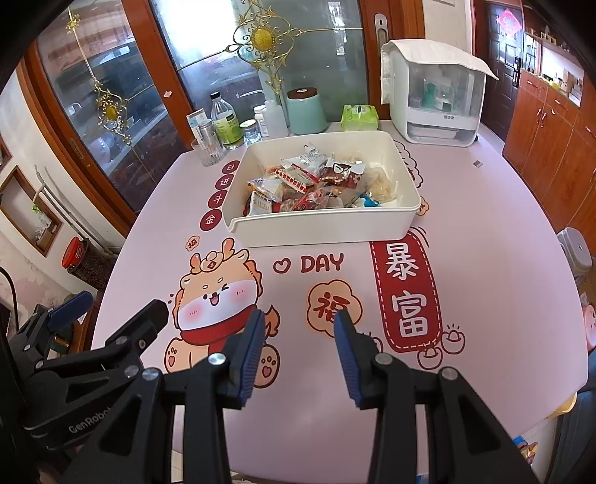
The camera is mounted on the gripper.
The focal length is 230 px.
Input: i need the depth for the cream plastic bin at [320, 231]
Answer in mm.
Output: approximately 354 millimeters
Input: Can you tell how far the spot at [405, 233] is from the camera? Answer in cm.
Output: approximately 34.6 centimeters
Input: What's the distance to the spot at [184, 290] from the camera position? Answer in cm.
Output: approximately 38.8 centimeters
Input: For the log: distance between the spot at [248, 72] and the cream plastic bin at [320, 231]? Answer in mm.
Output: approximately 596 millimeters
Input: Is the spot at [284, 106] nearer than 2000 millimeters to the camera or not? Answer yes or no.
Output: yes
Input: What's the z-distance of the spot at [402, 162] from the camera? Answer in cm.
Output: approximately 34.8 centimeters
